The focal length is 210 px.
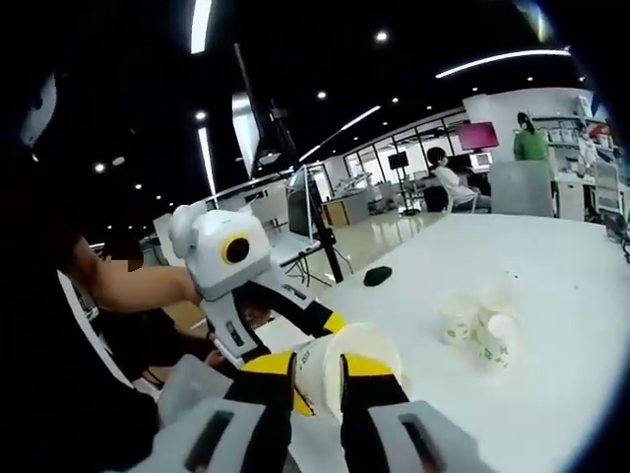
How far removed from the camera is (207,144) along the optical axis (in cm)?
287.2

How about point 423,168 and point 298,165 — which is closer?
point 298,165

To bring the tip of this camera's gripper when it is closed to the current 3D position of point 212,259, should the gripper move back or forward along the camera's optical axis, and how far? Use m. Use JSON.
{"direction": "forward", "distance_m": 0.024}

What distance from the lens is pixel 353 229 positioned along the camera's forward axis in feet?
15.983

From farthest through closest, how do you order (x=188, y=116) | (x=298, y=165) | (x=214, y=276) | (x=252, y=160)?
(x=188, y=116) → (x=298, y=165) → (x=252, y=160) → (x=214, y=276)

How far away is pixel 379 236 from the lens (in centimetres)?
371.2

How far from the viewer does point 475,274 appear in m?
0.436

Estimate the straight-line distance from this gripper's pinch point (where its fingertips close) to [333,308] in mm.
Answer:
441

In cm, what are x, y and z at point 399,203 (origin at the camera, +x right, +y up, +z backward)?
(218.0, 134.6, -501.8)

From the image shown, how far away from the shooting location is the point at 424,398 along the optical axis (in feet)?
0.722

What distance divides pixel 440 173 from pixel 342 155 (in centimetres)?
431.3

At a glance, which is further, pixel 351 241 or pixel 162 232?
pixel 162 232

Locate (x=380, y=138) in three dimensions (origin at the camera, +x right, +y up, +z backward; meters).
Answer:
(1.856, 3.342, -5.087)

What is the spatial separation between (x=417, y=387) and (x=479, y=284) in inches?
12.60

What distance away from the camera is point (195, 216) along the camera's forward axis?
15.8cm

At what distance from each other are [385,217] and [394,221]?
0.640 meters

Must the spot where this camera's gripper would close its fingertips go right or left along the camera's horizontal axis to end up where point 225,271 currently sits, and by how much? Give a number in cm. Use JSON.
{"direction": "left", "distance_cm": 8.6}

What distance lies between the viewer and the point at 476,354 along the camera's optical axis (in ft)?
0.788

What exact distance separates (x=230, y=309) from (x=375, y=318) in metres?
0.371

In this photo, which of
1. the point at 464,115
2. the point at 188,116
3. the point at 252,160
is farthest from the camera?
the point at 464,115

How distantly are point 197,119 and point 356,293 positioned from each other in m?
3.263

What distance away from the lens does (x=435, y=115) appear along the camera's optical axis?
389.5 centimetres

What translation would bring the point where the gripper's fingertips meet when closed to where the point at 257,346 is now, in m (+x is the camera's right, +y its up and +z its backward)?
(-0.058, -0.018, -0.023)

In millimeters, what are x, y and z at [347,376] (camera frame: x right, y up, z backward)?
(15, -55, -82)

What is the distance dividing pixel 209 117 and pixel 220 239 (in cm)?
335.0

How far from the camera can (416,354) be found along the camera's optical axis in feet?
1.013

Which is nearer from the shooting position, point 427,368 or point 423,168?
point 427,368
